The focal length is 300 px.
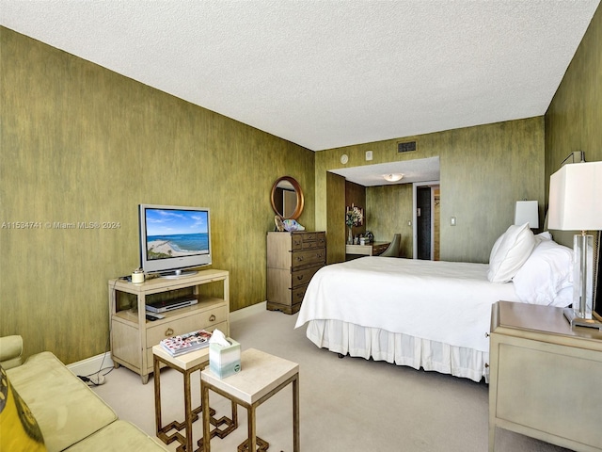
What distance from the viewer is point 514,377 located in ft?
4.79

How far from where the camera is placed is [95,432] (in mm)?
1158

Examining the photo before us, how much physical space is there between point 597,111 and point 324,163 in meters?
3.72

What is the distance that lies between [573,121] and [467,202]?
1790 millimetres

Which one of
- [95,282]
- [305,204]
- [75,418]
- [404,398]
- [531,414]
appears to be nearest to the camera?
[75,418]

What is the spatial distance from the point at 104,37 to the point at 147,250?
5.14ft

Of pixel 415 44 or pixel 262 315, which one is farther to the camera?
pixel 262 315

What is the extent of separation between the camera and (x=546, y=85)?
2842 millimetres

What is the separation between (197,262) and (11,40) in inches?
81.5

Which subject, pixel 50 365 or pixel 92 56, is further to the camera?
pixel 92 56

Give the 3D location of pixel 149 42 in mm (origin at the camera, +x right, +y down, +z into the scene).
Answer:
(-1079, -1300, 2164)

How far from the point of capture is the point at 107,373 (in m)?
2.45

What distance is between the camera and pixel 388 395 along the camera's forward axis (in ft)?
7.00

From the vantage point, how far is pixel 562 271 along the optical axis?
74.7 inches

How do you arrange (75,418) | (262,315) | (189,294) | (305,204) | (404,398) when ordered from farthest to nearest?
(305,204) > (262,315) > (189,294) > (404,398) > (75,418)

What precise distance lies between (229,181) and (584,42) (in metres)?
3.34

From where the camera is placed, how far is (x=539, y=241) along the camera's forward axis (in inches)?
96.7

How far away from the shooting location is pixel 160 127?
9.72ft

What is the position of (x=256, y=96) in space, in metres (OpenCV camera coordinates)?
(-0.45, -1.31, 3.08)

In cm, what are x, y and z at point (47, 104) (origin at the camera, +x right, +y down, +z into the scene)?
(-185, -89, 223)

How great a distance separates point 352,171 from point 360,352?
338 centimetres

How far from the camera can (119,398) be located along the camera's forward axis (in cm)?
210
